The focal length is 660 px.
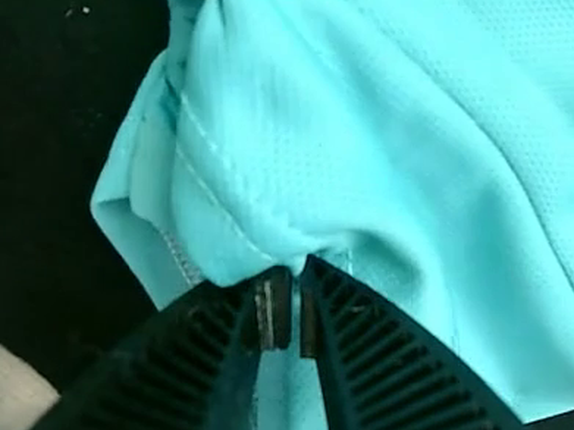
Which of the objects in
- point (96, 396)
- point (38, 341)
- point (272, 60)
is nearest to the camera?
point (96, 396)

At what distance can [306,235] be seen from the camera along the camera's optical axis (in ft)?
0.435

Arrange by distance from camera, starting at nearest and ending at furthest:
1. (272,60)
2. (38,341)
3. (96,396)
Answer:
(96,396) → (272,60) → (38,341)

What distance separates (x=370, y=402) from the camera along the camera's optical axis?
0.093 metres

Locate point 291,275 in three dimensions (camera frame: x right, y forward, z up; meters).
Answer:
(0.001, 0.131, -0.012)

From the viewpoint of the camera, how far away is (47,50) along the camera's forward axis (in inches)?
5.98

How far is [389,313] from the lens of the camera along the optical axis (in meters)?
0.109

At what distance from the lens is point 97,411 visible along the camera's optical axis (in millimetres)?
90

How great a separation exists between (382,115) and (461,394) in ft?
0.214

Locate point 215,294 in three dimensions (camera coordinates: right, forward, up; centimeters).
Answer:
(-1.2, 11.8, -1.4)

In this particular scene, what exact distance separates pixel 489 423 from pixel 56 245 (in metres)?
0.125

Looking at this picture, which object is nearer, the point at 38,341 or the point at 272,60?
the point at 272,60

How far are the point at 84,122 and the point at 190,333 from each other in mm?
74

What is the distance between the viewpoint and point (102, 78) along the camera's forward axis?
0.155m

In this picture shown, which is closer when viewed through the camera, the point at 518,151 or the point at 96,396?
the point at 96,396

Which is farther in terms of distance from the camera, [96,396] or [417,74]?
[417,74]

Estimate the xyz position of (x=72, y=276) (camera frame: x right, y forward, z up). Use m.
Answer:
(-0.056, 0.180, -0.016)

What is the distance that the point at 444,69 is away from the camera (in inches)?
5.40

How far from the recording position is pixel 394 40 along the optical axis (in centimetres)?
13.5

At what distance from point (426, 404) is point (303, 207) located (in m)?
0.050

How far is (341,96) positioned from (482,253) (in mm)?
52

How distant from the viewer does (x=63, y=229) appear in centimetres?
17.3

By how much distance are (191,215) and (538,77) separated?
7.9 centimetres
